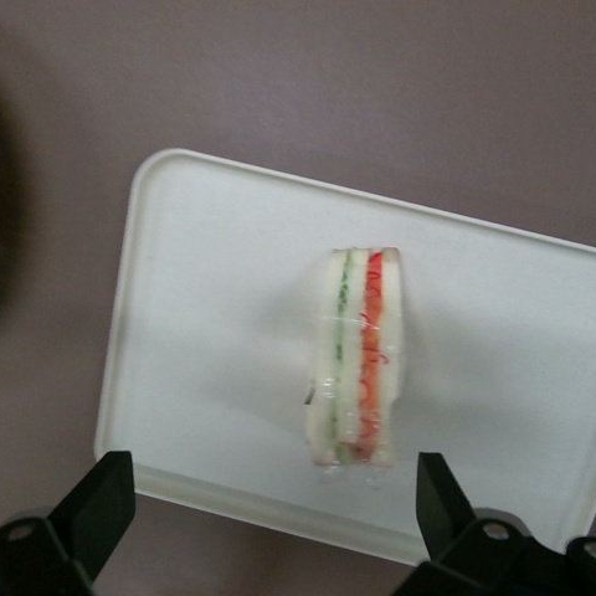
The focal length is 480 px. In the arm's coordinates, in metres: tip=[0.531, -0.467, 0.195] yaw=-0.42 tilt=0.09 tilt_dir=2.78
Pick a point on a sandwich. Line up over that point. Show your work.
Sandwich: at (358, 360)
Spot straight below the gripper: (312, 356)
Offset right in the picture ≈ 0.027 m
Offset up in the picture ≈ -0.001 m
Picture right, in the arm's axes = (cos(yaw), sin(yaw)) = (cos(-0.42), sin(-0.42)) = (0.913, -0.408)
Picture up, in the arm's axes = (-sin(yaw), cos(yaw)) = (0.408, 0.913)
Move = offset right · picture right + offset up · picture up = 0.027 · (0.913, -0.408) + (-0.001) · (0.408, 0.913) = (0.024, -0.012) m
New position = tip + move = (0.531, -0.467) + (0.024, -0.012) = (0.555, -0.479) m
Length of the move = √(0.024² + (-0.012)²) = 0.027 m
Already lined up (within 0.02 m)? 0.027 ≥ 0.02, so no
